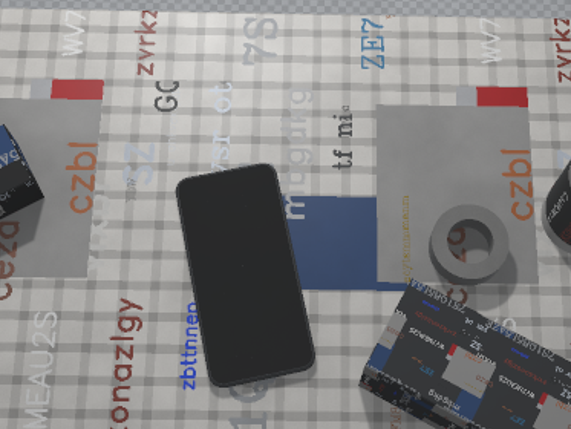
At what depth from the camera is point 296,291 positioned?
2.291ft

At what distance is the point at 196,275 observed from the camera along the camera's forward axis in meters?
0.70

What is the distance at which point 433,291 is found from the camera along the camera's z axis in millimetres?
625

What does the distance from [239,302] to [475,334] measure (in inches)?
6.60

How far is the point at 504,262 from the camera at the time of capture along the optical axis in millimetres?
710

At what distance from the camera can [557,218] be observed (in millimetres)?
682

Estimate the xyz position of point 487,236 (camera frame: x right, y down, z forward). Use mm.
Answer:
(141, 16, 710)

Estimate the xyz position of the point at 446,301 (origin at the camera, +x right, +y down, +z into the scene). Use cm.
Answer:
(9.9, 5.3, 62.3)

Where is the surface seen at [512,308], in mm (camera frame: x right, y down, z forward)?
(157, 65, 700)

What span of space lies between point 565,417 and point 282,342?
19.3 centimetres

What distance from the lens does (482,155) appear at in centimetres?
73.6

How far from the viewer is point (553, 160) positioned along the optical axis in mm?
734

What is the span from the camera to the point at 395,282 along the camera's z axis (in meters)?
0.71

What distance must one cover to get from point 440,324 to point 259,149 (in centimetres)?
20.1

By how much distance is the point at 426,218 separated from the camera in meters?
0.72
